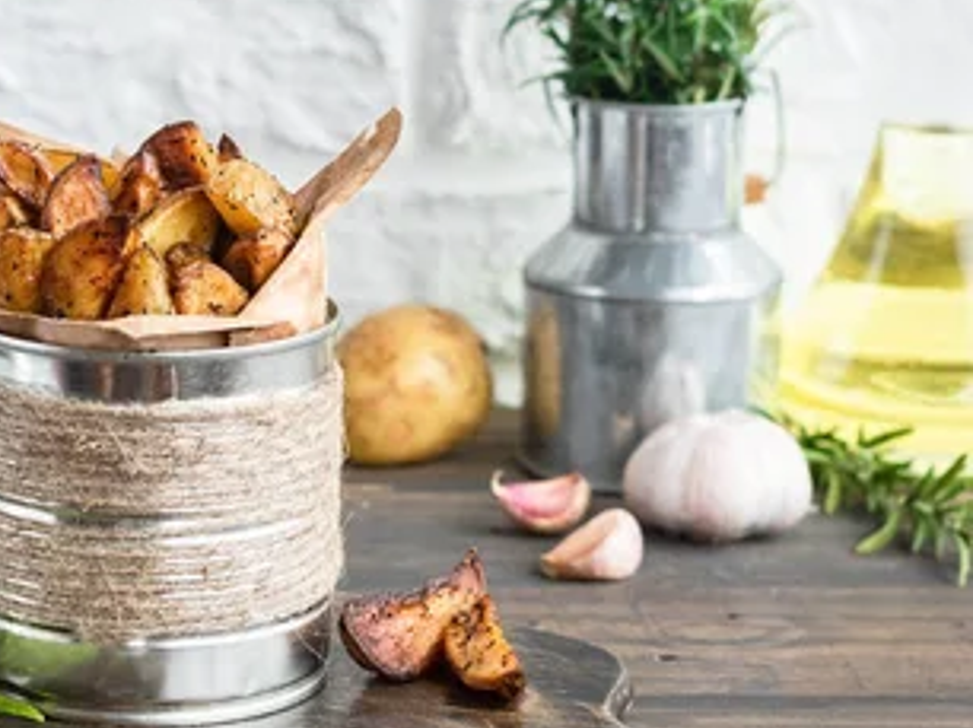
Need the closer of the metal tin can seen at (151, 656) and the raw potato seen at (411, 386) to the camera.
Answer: metal tin can
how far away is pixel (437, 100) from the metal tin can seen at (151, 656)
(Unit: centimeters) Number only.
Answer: 36
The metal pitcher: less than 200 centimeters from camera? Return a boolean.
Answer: True
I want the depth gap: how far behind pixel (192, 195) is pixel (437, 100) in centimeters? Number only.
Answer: 31
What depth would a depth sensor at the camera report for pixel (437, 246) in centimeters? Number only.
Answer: 133
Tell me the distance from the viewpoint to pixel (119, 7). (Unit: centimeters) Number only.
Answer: 132
